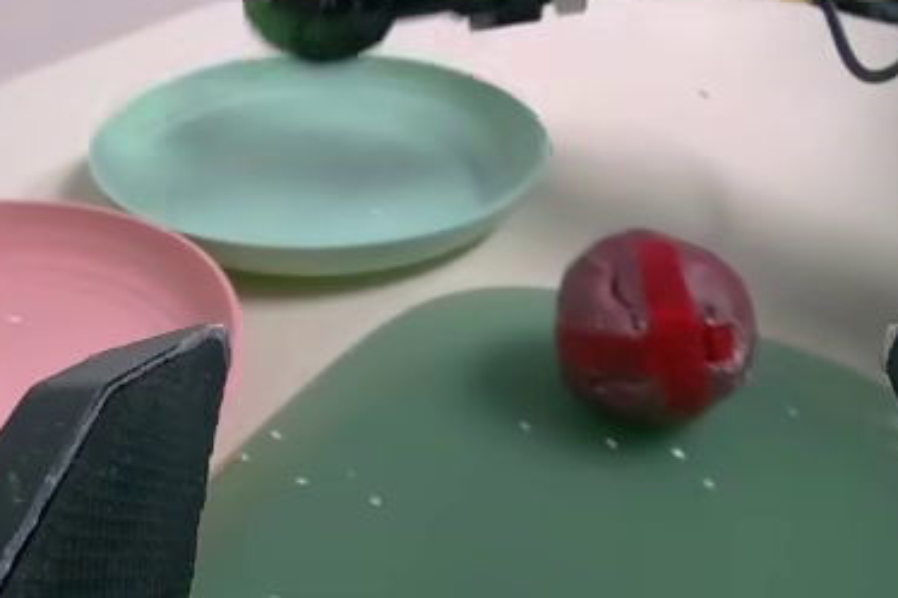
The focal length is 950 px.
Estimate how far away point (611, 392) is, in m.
0.263
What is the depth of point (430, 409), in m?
0.292
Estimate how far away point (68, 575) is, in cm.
6.5
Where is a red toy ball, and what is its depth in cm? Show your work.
Location: (656, 318)
Edges: (559, 297), (750, 361)
Span in the image = √((750 − 559)² + (361 − 297)²) = 201 px
True span ≈ 5.6 cm
Distance = focal length × true span / span in the image = 950 × 5.6 / 201 = 26.5 cm
